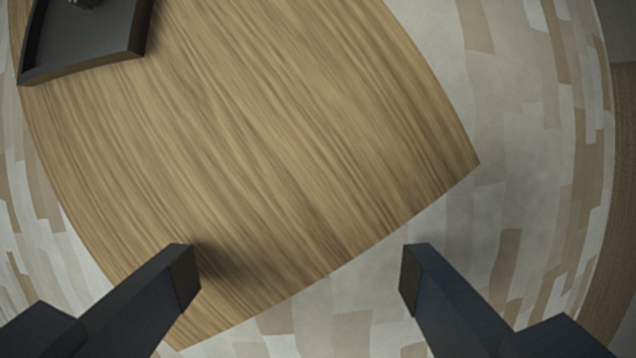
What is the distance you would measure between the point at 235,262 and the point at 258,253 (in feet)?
0.04

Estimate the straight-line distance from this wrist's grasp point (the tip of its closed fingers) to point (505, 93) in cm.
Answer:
13.3

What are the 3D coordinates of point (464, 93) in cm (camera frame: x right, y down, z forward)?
(6.8, -3.9, 10.3)

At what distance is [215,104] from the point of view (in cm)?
9.8

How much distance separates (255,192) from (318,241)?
0.112 feet

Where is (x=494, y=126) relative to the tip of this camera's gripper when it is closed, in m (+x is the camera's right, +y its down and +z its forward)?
(0.097, -0.064, 0.005)

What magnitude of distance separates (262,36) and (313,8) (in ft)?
0.08

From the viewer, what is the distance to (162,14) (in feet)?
0.29

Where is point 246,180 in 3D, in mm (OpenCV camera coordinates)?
(-29, 1, 104)

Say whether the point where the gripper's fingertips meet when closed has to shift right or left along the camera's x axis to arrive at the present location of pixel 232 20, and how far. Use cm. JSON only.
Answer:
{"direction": "left", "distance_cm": 2.7}

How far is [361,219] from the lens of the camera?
0.11m

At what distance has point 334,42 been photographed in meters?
0.10

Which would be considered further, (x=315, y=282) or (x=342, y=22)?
(x=315, y=282)

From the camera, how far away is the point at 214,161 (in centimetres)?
10.2

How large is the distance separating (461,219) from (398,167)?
0.04 meters

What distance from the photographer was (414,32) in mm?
97

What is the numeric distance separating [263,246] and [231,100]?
0.06 m

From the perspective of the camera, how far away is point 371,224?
0.11 metres

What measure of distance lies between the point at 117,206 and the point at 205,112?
0.223 feet

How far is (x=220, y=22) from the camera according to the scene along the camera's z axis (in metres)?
0.09

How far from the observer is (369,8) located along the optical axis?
0.306ft

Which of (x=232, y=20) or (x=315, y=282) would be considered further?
(x=315, y=282)

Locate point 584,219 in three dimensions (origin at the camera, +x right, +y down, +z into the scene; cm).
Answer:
(20.8, 3.1, 12.3)
